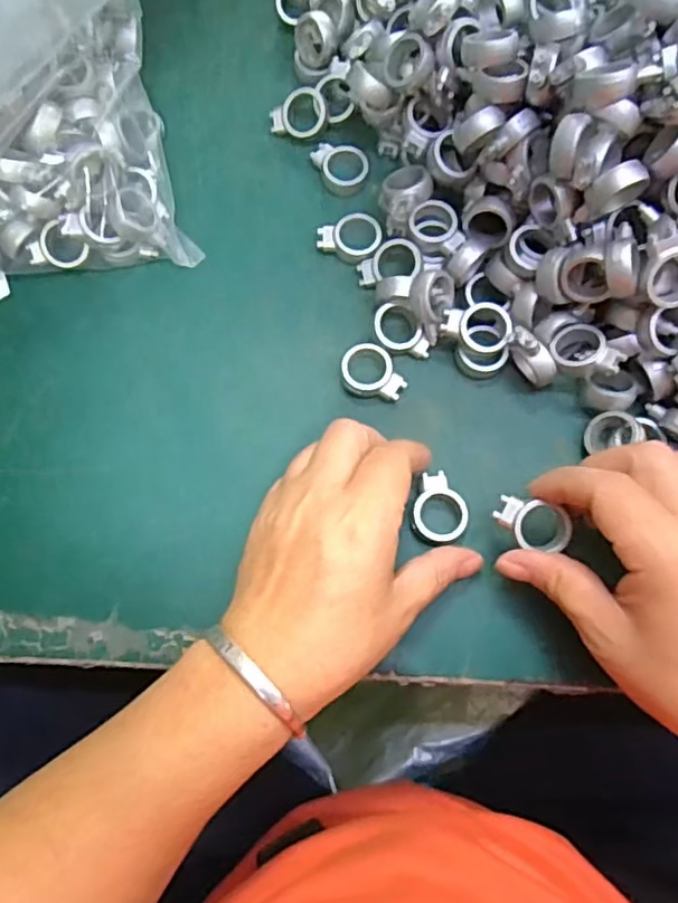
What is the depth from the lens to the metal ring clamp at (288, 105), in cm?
37.9
